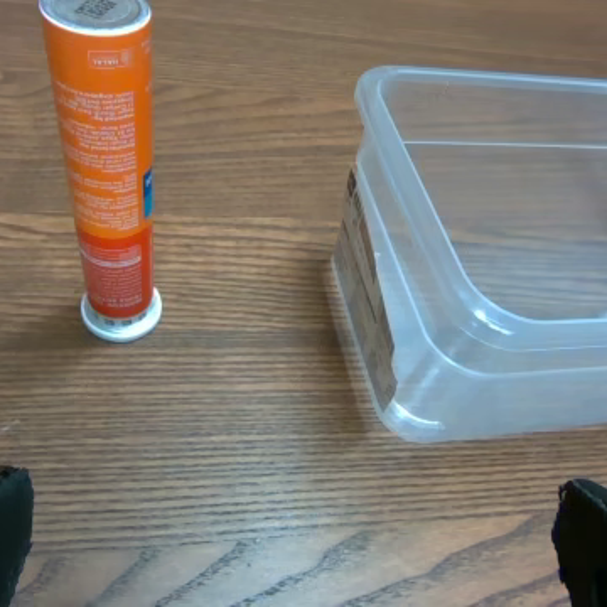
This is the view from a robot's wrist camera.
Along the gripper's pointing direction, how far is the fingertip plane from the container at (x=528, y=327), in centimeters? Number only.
6.7
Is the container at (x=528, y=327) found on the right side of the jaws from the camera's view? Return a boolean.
true
